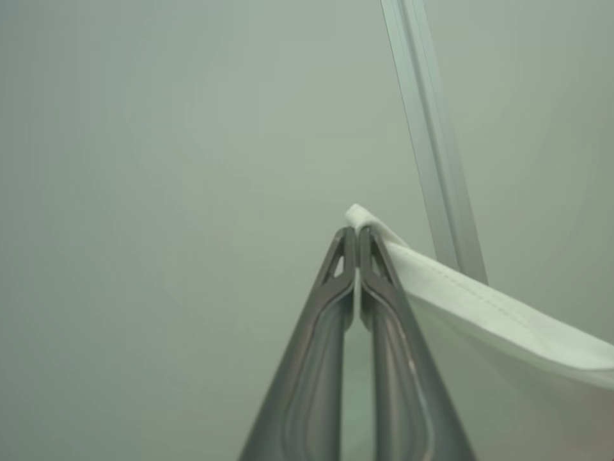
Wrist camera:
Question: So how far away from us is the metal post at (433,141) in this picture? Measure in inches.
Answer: 16.7 inches.

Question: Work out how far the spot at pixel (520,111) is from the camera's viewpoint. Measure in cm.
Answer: 43.0 centimetres.

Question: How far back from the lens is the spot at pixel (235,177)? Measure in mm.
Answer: 403 millimetres.

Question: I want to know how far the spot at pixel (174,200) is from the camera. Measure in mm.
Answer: 385 millimetres.

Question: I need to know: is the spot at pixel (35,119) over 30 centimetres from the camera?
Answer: Yes.

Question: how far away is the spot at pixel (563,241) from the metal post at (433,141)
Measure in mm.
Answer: 237 millimetres.

